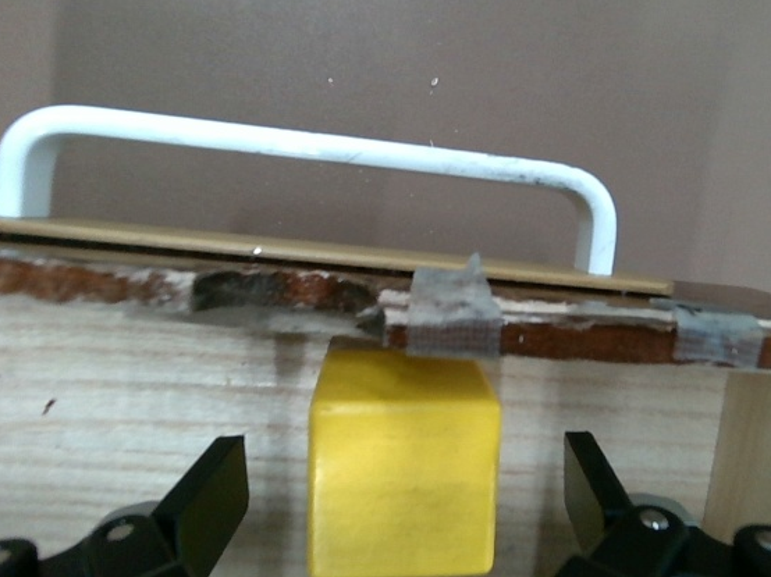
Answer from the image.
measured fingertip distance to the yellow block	0.033 metres
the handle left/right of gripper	left
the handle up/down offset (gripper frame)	up by 0.089 metres
